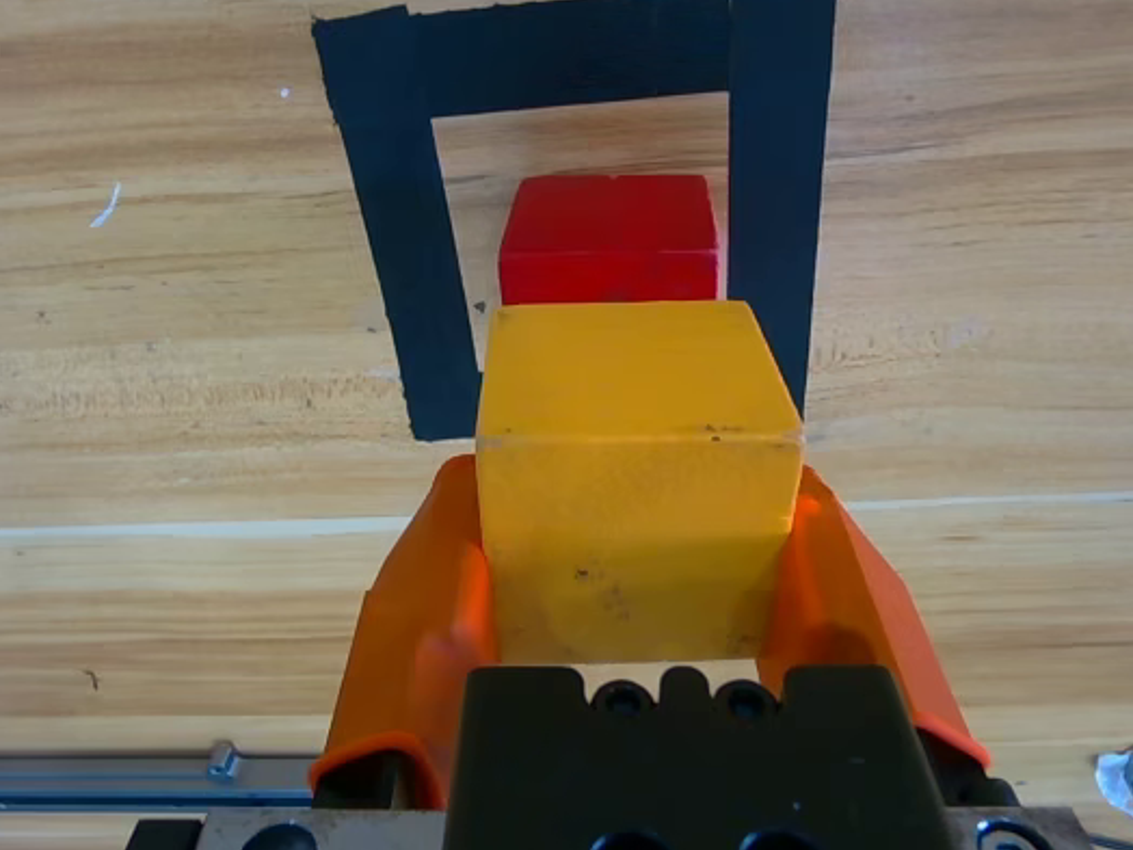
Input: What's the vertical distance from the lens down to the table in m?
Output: 0.181m
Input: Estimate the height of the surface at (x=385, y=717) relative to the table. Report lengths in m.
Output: 0.126m
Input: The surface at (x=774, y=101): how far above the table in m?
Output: 0.000m
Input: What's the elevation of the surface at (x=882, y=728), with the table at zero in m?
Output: 0.133m
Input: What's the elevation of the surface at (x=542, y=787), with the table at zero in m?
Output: 0.141m
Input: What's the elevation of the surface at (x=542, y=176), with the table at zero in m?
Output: 0.000m
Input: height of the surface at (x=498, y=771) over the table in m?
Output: 0.140m
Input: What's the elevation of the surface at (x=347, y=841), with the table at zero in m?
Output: 0.141m
